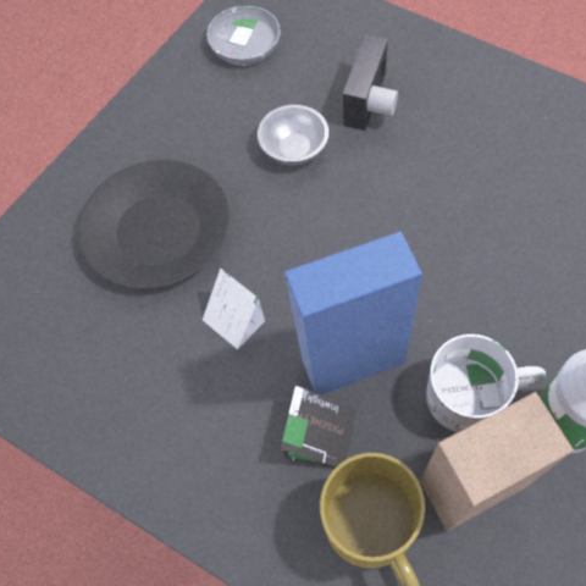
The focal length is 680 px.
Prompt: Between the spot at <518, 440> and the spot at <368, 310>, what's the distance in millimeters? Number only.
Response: 148

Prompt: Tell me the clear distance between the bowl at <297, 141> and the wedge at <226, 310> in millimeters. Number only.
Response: 160

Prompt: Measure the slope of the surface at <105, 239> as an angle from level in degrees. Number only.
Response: 27

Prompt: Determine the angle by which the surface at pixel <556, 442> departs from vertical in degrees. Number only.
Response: 90

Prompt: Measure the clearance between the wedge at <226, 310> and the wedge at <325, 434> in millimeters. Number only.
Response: 84

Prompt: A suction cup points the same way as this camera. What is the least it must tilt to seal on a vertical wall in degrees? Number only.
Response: 64

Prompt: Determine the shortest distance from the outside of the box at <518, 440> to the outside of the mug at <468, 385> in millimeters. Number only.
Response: 13

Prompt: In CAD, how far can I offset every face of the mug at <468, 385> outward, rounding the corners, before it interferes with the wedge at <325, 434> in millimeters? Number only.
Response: 70

